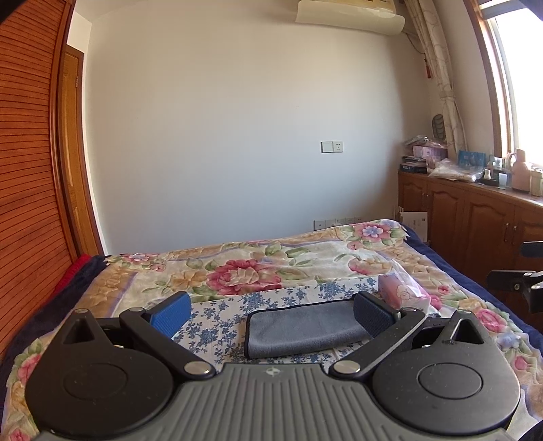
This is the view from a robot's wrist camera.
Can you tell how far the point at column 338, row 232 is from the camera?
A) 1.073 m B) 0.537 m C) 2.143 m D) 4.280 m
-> A)
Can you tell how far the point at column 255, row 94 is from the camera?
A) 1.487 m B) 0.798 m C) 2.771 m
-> A)
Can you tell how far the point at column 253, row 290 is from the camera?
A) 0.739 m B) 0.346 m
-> A)
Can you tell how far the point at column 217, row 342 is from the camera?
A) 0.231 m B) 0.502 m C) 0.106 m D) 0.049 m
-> B)
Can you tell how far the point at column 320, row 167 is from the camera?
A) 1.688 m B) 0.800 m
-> A)
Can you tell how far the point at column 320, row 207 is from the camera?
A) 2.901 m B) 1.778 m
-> B)
